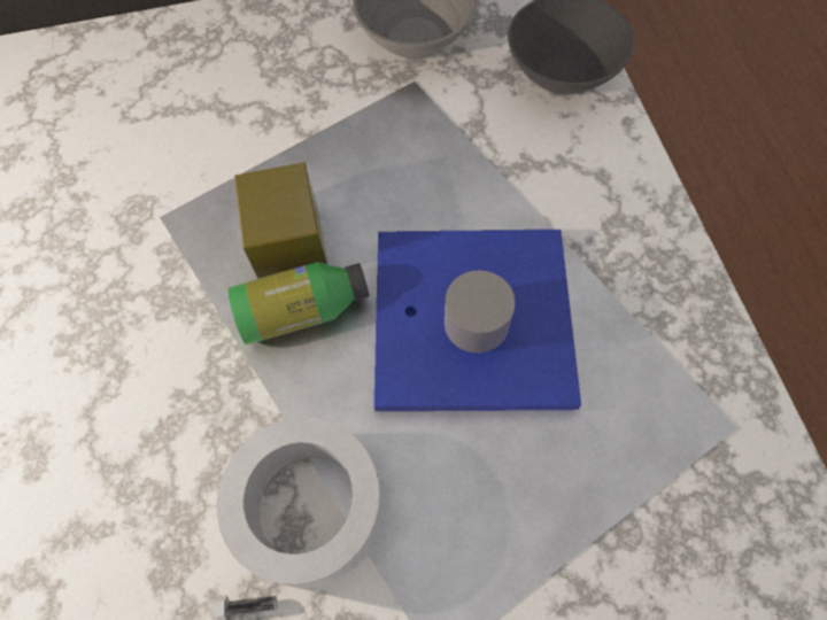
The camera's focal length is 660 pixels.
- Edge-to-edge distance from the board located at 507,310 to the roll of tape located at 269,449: 3.3 centimetres
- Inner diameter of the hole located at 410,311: 1.0 centimetres
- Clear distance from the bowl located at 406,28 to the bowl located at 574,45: 3.7 centimetres
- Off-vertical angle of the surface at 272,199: 90°
